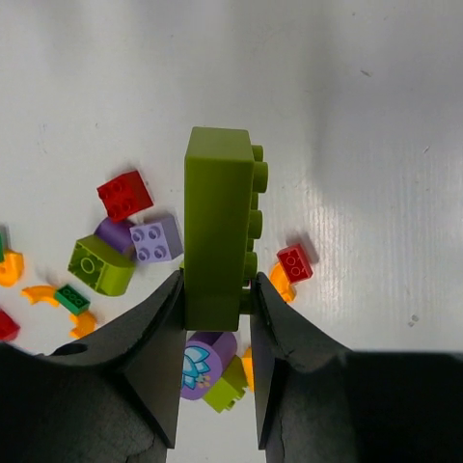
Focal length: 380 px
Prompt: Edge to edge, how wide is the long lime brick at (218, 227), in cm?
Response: 2.4 cm

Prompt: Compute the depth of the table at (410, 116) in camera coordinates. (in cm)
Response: 22.3 cm

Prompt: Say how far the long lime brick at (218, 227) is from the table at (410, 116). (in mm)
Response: 170 mm

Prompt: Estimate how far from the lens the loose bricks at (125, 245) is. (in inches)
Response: 12.0 in

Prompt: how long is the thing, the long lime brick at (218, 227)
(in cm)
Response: 7.0 cm

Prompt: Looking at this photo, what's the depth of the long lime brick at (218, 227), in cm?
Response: 11.1 cm

